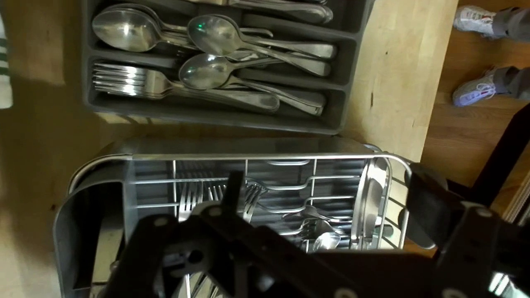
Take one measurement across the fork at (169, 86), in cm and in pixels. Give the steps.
Actual size ~ 21.3 cm
Edge pixels: (92, 76), (278, 100)
Size in the image = sqrt((278 - 92)**2 + (100 - 76)**2) = 188 px
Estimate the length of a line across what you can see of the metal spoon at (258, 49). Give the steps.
Actual size ~ 18.8 cm
Edge pixels: (188, 26), (329, 73)
Size in the image = sqrt((329 - 188)**2 + (73 - 26)**2) = 149 px
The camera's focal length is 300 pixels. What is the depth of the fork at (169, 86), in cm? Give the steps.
Distance = focal length * actual size / size in the image = 300 * 21.3 / 188 = 34.0 cm
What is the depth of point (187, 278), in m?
0.377
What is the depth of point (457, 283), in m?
0.072
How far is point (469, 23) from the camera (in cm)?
125.0
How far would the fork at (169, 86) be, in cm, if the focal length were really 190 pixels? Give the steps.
Distance = focal length * actual size / size in the image = 190 * 21.3 / 188 = 21.5 cm
